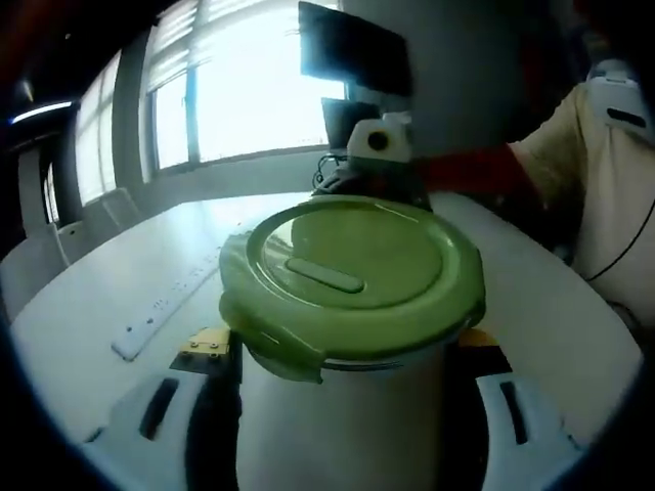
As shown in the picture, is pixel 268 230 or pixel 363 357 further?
pixel 268 230

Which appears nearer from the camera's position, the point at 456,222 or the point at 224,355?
the point at 224,355

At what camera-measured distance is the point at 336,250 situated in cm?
12.8

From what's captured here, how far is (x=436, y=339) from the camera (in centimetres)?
6.5

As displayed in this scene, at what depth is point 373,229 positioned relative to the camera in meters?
0.146

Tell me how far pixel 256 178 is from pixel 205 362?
53.52 inches

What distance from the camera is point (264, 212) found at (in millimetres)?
563

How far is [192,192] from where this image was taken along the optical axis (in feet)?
4.399

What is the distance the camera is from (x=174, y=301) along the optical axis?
207 millimetres

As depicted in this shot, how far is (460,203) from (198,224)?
747 mm

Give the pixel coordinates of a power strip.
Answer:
(154,321)

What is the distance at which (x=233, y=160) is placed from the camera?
1.272 m

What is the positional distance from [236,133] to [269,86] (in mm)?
381

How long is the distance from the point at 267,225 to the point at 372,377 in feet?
0.446

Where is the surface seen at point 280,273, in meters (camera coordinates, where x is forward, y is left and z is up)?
(0.110, 0.028, -0.021)

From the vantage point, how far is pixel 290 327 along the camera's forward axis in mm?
71

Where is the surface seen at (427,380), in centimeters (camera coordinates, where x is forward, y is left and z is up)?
(12.1, -6.7, -10.7)

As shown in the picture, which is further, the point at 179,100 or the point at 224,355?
the point at 179,100
